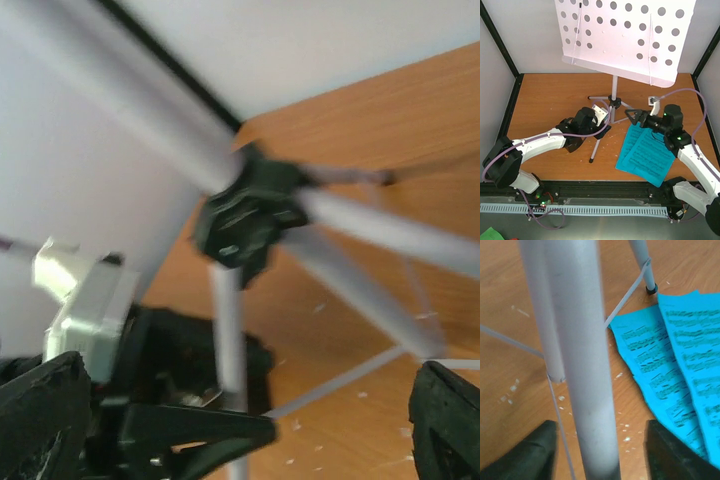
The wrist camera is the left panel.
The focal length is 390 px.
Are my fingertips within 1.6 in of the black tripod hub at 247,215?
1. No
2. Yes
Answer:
1. No
